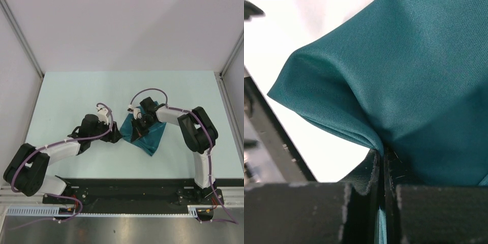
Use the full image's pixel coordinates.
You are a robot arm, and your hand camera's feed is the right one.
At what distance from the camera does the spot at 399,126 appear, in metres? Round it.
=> Around 0.12 m
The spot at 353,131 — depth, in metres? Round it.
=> Around 0.13 m
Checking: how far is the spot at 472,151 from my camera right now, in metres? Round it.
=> Around 0.10 m
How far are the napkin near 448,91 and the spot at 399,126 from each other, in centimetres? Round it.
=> Around 4 cm
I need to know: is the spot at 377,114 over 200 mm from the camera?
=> No
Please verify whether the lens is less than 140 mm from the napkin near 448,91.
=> Yes
